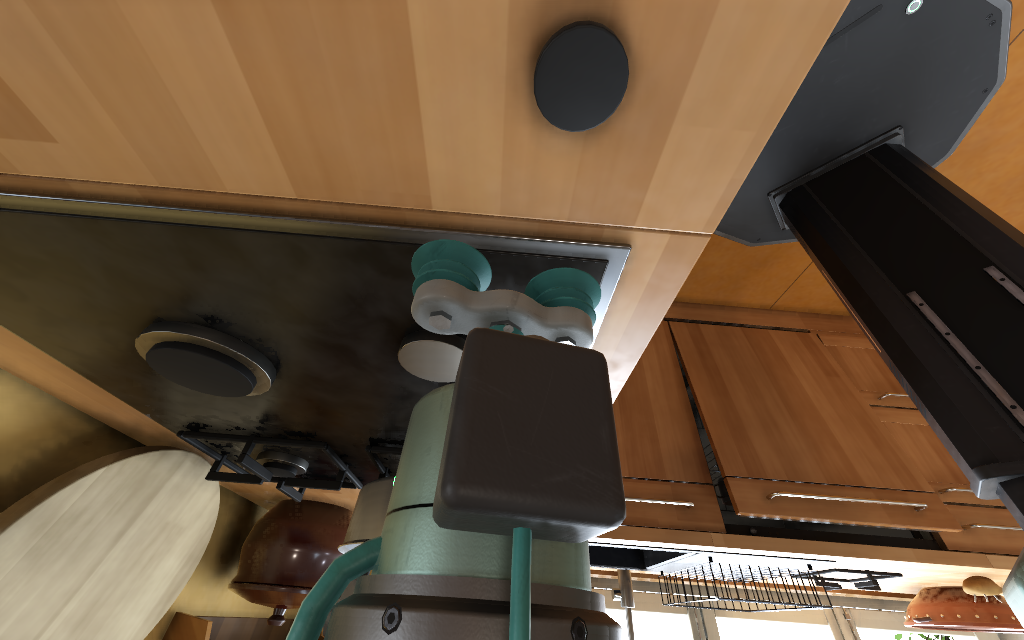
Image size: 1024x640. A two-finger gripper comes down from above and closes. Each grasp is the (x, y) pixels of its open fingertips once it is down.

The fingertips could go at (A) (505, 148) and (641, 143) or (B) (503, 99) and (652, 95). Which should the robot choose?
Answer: B

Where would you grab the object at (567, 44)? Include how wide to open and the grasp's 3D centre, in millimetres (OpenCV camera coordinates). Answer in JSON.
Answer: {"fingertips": [[511, 101], [654, 50]], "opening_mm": 62, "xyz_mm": [29, -105, 158]}

